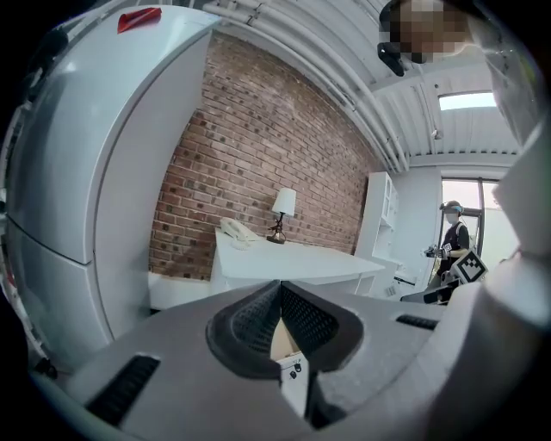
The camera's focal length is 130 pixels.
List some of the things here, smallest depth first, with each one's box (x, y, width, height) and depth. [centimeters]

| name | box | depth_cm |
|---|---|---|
| white telephone | [220, 218, 40, 33] | 61.8 |
| table lamp | [267, 188, 29, 57] | 84.0 |
| white cabinet | [355, 172, 46, 126] | 136.9 |

